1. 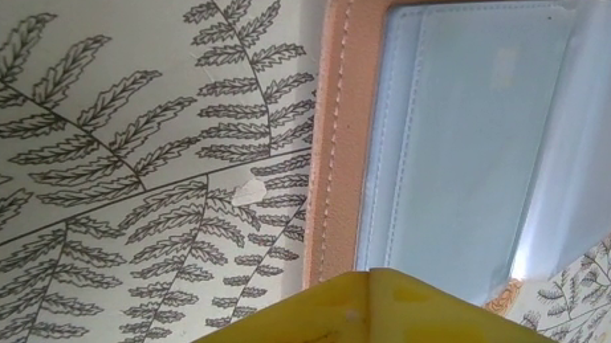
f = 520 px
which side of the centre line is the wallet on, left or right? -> right
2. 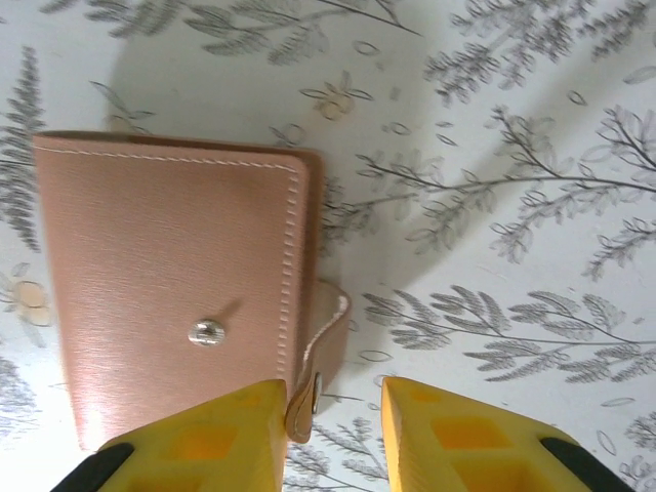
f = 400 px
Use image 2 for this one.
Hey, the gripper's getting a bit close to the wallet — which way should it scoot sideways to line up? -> left
